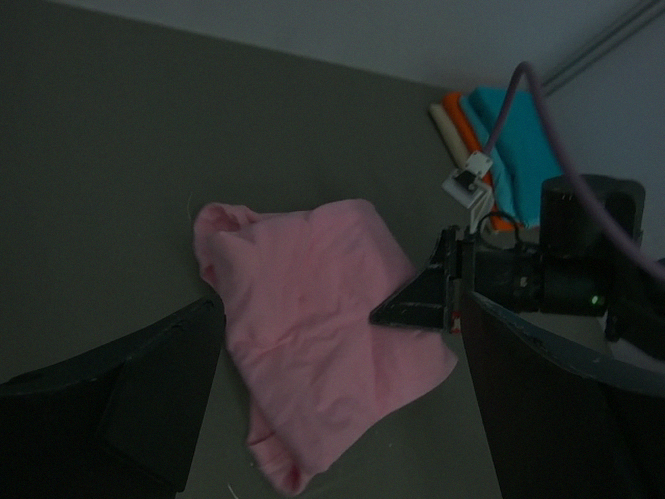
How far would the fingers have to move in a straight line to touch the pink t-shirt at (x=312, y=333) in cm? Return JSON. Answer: {"estimate_cm": 24.6}
